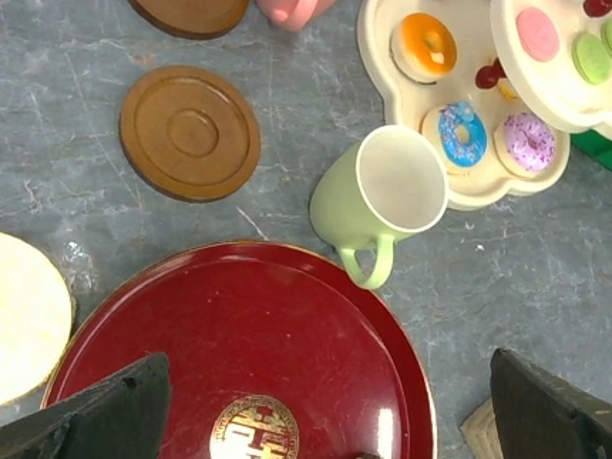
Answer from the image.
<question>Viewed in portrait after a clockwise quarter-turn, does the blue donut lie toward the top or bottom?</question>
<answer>bottom</answer>
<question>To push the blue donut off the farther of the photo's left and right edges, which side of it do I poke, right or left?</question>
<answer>right</answer>
